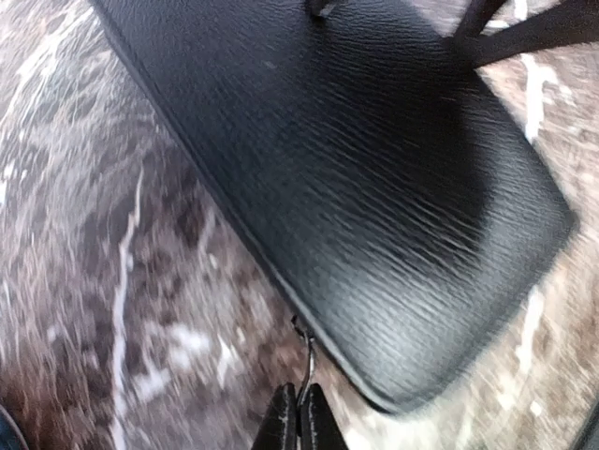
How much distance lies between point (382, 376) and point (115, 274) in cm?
10.6

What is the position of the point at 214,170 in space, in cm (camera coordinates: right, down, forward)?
(-1.8, -1.3, 7.5)

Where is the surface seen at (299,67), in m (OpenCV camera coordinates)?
(0.002, -0.044, 0.082)

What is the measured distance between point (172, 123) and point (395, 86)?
0.208 ft

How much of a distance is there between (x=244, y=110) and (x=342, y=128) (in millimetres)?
25

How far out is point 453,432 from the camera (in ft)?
0.33

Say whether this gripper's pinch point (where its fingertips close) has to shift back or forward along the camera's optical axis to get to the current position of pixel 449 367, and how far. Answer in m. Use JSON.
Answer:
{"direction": "back", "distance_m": 0.022}

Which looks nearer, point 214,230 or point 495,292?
point 495,292

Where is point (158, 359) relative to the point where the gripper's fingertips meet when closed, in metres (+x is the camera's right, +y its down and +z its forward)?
(-0.055, -0.002, 0.020)

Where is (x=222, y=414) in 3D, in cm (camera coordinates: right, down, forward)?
(-2.7, 7.3, 10.8)

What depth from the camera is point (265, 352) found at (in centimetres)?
11.0

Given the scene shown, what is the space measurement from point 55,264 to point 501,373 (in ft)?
0.65

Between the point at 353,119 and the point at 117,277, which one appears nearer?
the point at 353,119

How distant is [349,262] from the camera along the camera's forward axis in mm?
73

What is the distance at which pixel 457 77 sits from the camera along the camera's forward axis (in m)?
0.09

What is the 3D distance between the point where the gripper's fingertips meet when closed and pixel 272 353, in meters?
0.02

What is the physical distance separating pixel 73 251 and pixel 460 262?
146 mm

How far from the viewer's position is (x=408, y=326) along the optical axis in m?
0.07

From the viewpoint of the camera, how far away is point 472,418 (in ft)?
0.33

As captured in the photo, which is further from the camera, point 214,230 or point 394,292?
point 214,230

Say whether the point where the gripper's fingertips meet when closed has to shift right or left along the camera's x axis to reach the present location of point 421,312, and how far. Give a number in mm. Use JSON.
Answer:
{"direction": "right", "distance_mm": 29}

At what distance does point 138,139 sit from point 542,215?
15.4 cm

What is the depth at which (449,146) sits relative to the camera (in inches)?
3.24

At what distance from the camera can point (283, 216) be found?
74mm

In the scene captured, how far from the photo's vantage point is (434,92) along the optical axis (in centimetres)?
8.6
